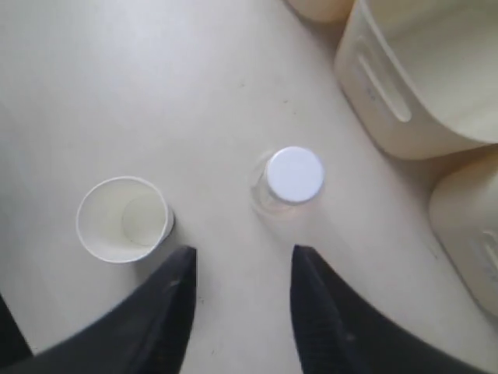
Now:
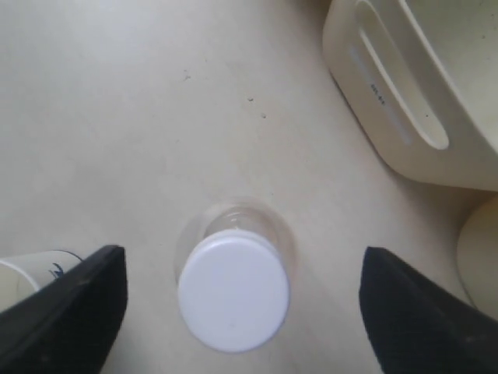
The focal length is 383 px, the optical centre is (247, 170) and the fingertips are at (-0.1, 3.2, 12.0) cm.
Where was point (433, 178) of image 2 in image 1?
[407, 149]
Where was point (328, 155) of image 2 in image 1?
[338, 141]
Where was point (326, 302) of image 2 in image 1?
[337, 241]
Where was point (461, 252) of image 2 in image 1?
[432, 208]
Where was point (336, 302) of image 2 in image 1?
[344, 241]
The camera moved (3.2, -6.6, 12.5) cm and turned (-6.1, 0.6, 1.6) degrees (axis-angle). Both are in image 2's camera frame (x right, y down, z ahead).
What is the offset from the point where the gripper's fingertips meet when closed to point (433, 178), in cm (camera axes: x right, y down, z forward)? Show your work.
Same point in image 1: (407, 149)
Lens distortion: small
With the camera's turn undone = (407, 149) rotated by (6.1, -0.6, -1.6) degrees = (403, 103)
Parallax in y = 103 − 178 = -75 px
Pixels from centre = 103 − 170 = -67 px
Depth = (focal length × move down − pixels from centre × move ahead) / parallax = (383 × (-6.6) − (-67) × 12.5) / (-75) = (-2527.8 − (-837.5)) / (-75) = -1690.3 / (-75) = 22.5 cm
Right of the camera = (x − centre x) × depth / focal length = (433 − 247) × 22.5 / 383 = 10.9 cm
Down from the camera = (y − centre y) × depth / focal length = (178 − 170) × 22.5 / 383 = 0.5 cm
From the fingertips = (right, down, depth) − fingertips = (10.9, 0.5, 22.5) − (-0.1, 3.2, 12.0) = (11.0, -2.7, 10.5) cm
Would closing now pinch that exact spot? no
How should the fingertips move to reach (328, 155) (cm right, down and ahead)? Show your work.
Same point in image 1: (338, 141)
Lens distortion: small
With the camera's turn undone = (338, 141) rotated by (6.1, -0.6, -1.6) degrees = (334, 97)
Parallax in y = 97 − 155 = -58 px
Pixels from centre = 97 − 170 = -73 px
Depth = (focal length × move down − pixels from centre × move ahead) / parallax = (383 × (-6.6) − (-73) × 12.5) / (-58) = (-2527.8 − (-912.5)) / (-58) = -1615.3 / (-58) = 27.8 cm
Right of the camera = (x − centre x) × depth / focal length = (328 − 247) × 27.8 / 383 = 5.9 cm
Down from the camera = (y − centre y) × depth / focal length = (155 − 170) × 27.8 / 383 = -1.1 cm
From the fingertips = (right, down, depth) − fingertips = (5.9, -1.1, 27.8) − (-0.1, 3.2, 12.0) = (6.0, -4.3, 15.8) cm
Would closing now pinch that exact spot? no
